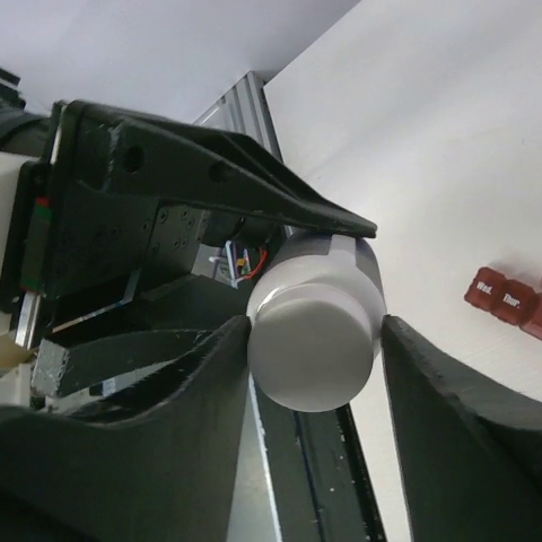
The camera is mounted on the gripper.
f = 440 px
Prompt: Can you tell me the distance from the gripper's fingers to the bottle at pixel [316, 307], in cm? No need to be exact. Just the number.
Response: 2

